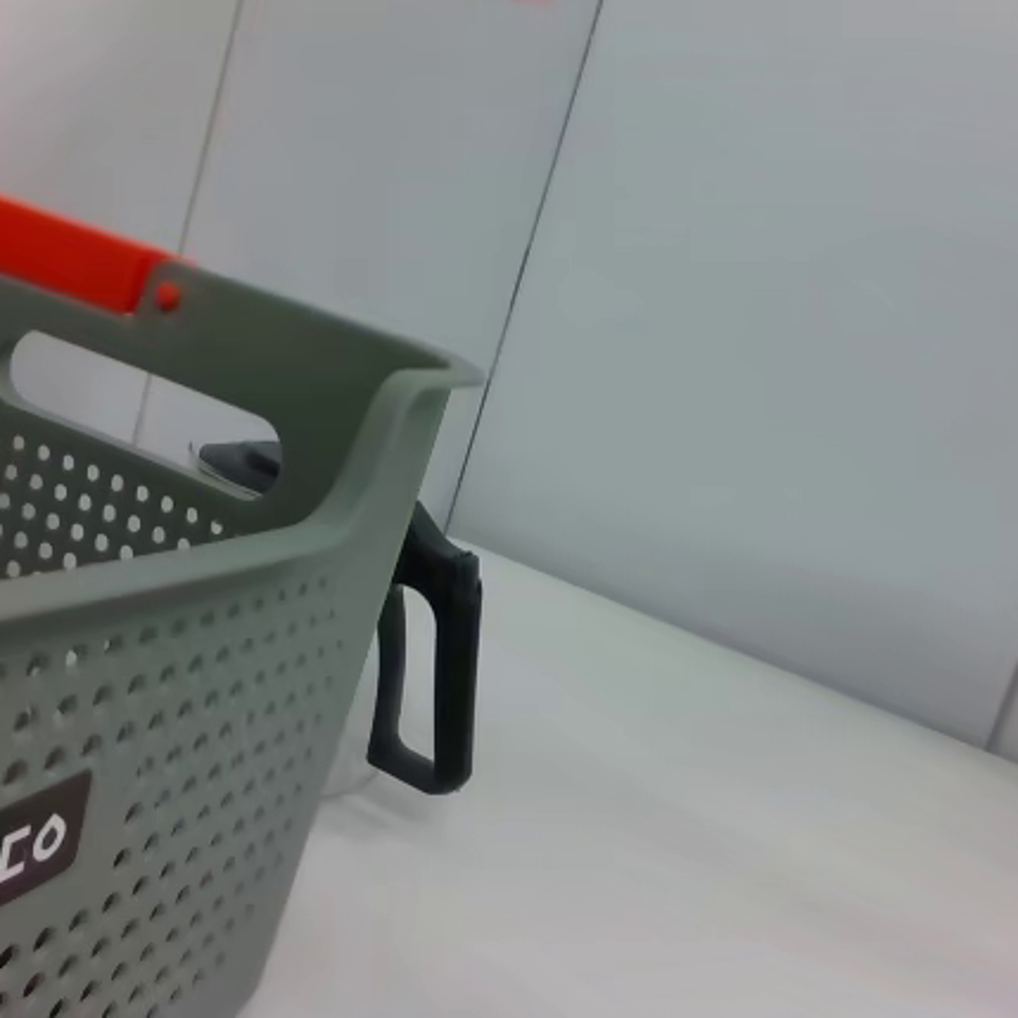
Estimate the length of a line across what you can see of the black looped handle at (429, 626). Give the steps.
Actual size ≈ 9.9 cm
Opposite edges: (417, 788), (437, 527)
Size in pixels = √((437 − 417)² + (788 − 527)²) = 262 px
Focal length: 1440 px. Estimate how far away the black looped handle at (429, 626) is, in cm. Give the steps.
Distance = focal length × actual size ÷ size in pixels = 1440 × 9.9 ÷ 262 = 54.4 cm
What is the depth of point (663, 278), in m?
0.93
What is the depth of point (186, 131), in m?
0.64
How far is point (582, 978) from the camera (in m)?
0.48
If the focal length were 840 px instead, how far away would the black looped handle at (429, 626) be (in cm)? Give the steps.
Distance = focal length × actual size ÷ size in pixels = 840 × 9.9 ÷ 262 = 31.7 cm
